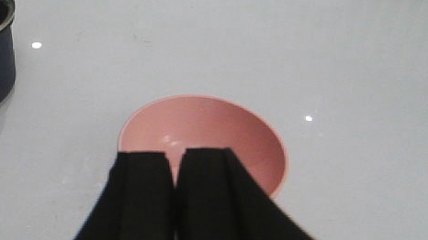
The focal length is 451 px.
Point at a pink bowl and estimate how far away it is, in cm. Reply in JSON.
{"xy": [241, 132], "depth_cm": 39.9}
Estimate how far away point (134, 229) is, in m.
0.079
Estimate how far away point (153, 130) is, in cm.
40.0
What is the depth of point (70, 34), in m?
0.601
